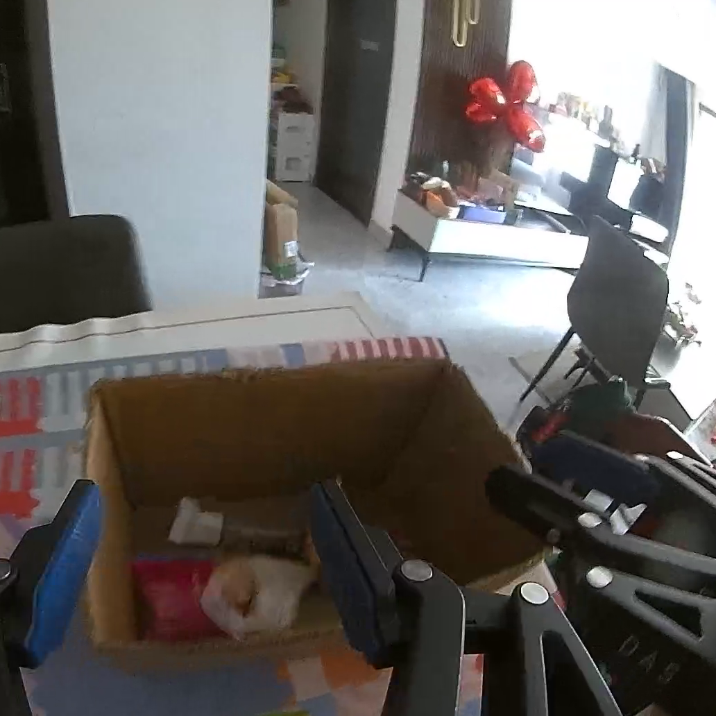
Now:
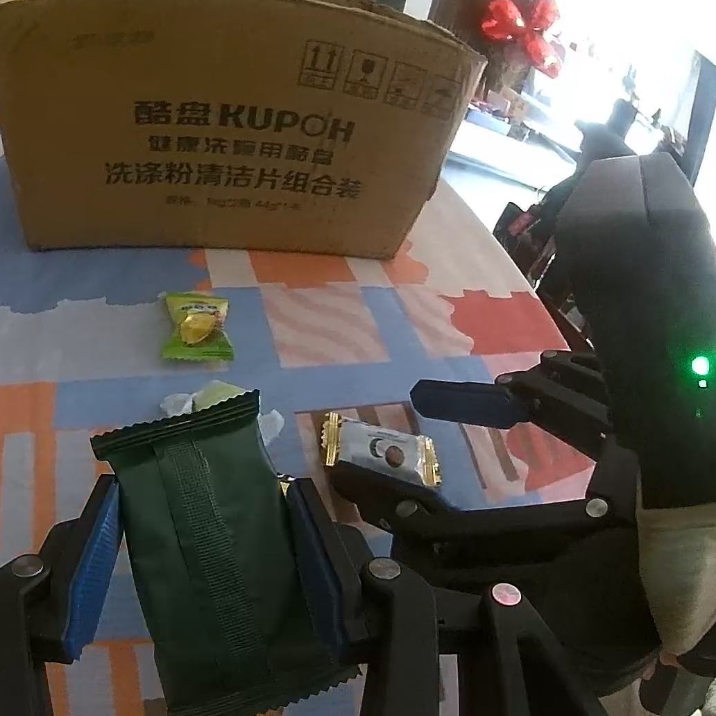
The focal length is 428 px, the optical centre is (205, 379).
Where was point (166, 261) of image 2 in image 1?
[256, 681]
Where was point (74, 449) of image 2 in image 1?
out of view
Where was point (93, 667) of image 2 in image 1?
out of view
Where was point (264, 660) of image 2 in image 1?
out of view
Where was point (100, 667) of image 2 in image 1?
out of view
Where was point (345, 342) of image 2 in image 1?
out of view
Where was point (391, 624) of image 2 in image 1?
on the gripper
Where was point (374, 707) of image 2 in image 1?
on the gripper
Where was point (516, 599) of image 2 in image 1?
on the gripper
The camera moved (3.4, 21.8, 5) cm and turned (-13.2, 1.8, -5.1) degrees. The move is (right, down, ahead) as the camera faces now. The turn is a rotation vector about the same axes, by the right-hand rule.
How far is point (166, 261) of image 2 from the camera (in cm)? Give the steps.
Same point in image 1: (256, 681)
Lens distortion: too large to triangulate
Estimated depth ~ 23.5 cm
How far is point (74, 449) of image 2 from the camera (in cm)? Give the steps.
Same point in image 1: out of view, so can't triangulate
Estimated depth ~ 17.0 cm
